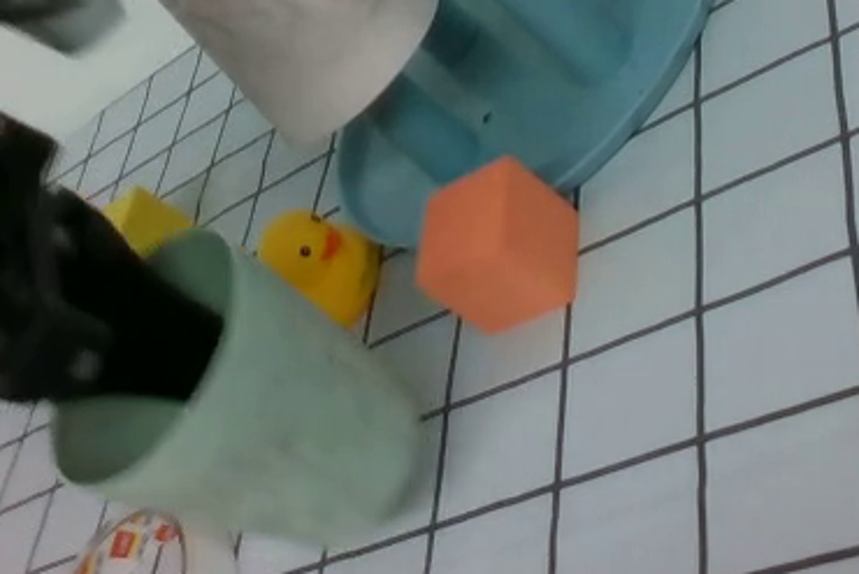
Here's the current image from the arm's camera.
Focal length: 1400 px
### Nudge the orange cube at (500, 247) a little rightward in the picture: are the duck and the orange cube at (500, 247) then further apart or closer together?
further apart

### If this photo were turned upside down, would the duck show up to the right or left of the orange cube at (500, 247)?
right

